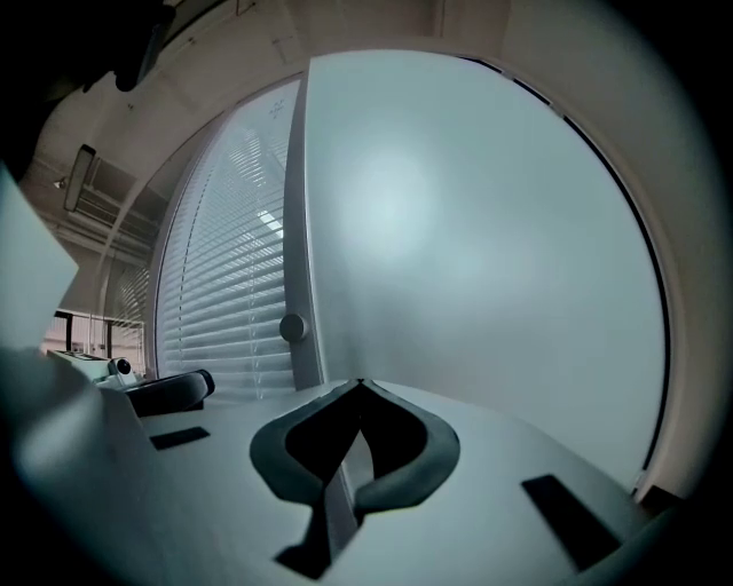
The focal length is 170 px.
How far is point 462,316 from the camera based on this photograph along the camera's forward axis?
157 millimetres
